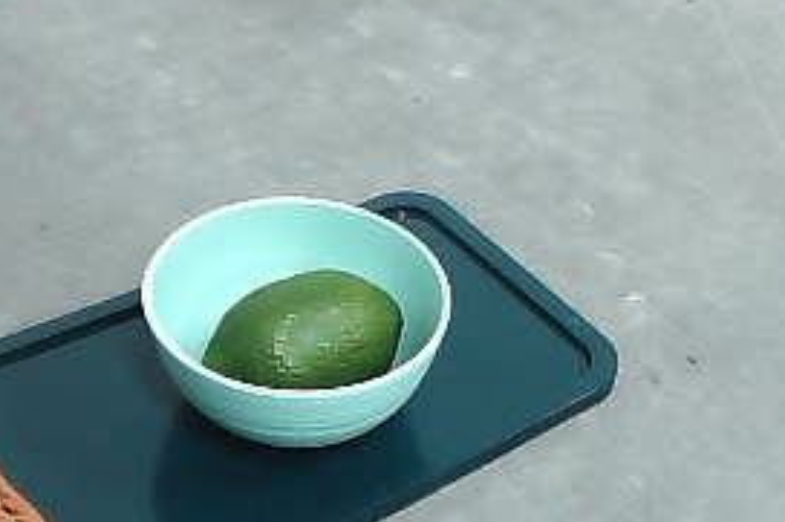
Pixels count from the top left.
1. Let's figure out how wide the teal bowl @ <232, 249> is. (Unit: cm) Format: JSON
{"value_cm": 11.7}
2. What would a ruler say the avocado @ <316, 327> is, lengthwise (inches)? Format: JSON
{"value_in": 2.8}
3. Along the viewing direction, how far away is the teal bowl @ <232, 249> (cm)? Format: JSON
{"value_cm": 54.3}
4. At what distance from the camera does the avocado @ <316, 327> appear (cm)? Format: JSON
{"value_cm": 50.7}
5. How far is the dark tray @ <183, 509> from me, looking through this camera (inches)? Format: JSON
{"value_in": 19.6}
